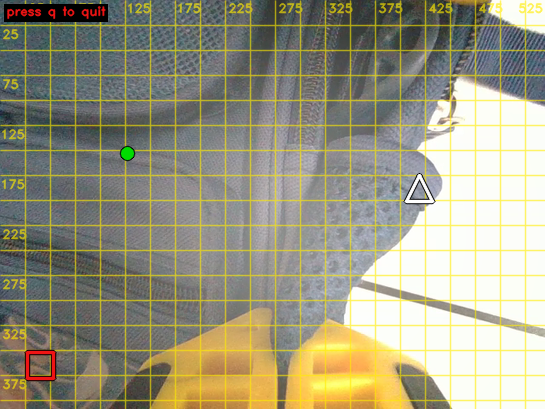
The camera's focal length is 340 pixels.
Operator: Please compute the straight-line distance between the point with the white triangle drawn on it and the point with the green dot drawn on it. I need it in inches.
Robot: 3.7
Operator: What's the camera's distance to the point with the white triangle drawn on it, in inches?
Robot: 2.9
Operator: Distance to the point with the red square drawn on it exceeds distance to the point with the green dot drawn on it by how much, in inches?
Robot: 1.0
